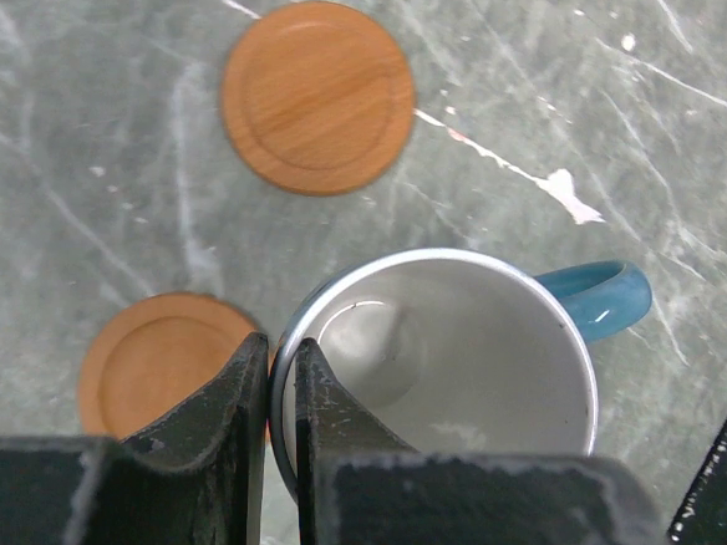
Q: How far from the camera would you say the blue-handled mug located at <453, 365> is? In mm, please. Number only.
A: 179
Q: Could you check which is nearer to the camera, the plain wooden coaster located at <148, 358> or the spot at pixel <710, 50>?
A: plain wooden coaster located at <148, 358>
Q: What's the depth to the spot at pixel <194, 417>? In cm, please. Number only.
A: 8.5
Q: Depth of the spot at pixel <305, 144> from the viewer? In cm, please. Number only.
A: 24.6
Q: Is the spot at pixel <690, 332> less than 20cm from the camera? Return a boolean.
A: False
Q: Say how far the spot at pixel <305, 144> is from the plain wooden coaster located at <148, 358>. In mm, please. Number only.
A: 120
